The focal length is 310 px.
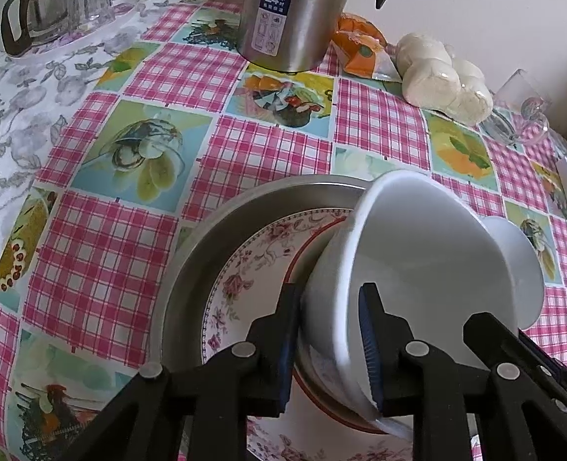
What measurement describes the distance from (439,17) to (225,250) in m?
0.537

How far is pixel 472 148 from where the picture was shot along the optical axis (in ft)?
1.159

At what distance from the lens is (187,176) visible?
258 millimetres

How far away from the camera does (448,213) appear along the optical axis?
12.3 cm

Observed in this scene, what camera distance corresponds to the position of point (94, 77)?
288 mm

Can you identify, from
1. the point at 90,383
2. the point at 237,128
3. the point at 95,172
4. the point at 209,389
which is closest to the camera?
the point at 209,389

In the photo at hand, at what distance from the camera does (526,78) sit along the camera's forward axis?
325mm

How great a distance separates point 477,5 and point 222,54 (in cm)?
45.0

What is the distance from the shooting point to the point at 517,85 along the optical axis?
31.6 cm

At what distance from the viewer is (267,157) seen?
0.922 ft

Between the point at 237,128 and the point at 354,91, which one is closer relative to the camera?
the point at 237,128

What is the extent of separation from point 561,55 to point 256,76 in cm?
63.4

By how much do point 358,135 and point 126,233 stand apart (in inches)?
9.98

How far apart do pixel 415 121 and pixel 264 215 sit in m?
0.273

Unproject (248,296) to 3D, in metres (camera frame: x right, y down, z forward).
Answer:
(-0.022, 0.041, 0.185)

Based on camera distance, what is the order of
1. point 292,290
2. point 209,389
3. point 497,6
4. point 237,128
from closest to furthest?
point 209,389 → point 292,290 → point 237,128 → point 497,6

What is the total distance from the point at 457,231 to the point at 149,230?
0.218 metres

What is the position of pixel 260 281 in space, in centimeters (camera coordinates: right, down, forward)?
(-1.5, 3.3, 19.1)

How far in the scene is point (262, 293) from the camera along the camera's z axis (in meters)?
0.190

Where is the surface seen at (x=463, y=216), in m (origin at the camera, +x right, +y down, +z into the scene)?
(0.083, -0.006, 0.123)

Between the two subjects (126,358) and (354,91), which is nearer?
(126,358)

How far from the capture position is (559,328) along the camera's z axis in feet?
0.843

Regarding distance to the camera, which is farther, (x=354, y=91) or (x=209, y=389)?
(x=354, y=91)
